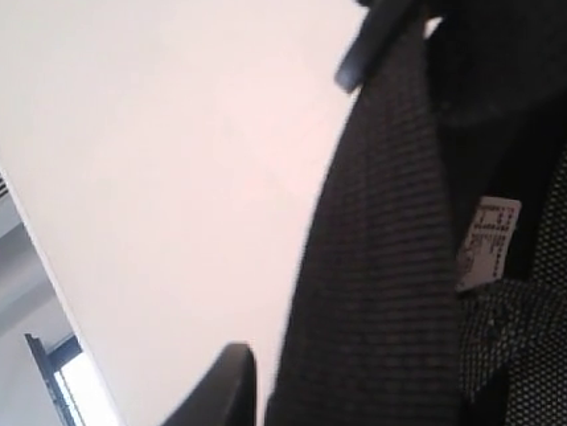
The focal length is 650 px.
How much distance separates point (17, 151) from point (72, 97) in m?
0.175

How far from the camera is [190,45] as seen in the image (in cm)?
103.9

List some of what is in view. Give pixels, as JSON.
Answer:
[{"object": "white label", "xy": [487, 244]}]

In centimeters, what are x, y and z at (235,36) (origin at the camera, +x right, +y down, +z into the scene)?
(-7.0, -26.3, 98.1)

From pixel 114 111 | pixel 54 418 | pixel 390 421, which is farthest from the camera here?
pixel 54 418

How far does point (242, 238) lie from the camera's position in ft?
2.988

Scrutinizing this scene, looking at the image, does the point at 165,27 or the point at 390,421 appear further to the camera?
the point at 165,27

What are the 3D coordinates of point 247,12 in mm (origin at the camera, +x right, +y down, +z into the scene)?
(-52, -297, 975)

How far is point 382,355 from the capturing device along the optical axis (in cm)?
8.4

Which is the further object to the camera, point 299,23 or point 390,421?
point 299,23

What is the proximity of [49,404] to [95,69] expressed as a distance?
10.261ft

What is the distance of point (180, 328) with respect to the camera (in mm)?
948

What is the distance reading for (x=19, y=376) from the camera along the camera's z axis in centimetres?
406.1

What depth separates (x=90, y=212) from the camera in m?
1.128

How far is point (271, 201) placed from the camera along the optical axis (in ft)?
2.933

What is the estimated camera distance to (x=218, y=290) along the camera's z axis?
0.919m

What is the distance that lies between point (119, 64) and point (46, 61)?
22.7cm

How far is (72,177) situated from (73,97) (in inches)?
6.06
